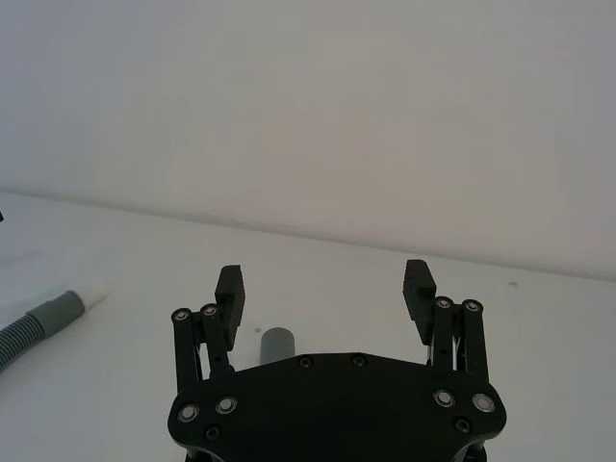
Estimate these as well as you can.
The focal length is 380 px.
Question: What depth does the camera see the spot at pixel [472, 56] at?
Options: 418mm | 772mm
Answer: 418mm

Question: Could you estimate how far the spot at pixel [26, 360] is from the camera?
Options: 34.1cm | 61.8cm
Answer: 34.1cm

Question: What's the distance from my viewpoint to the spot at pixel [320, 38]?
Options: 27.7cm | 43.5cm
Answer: 43.5cm

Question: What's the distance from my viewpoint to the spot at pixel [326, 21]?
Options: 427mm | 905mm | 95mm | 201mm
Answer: 427mm

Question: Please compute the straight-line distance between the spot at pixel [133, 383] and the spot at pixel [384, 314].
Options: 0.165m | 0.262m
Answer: 0.262m

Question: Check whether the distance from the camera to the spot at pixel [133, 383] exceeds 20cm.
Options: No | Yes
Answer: Yes

